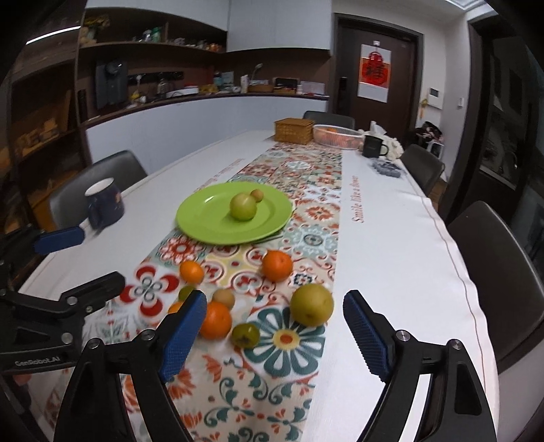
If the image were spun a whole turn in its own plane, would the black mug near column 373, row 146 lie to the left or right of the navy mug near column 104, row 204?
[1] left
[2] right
[2] right
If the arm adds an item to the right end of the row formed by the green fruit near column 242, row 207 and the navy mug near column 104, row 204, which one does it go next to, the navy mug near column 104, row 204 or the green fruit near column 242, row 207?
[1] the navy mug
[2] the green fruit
[2] the green fruit
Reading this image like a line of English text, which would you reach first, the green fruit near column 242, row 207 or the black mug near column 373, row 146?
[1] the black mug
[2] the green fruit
[2] the green fruit
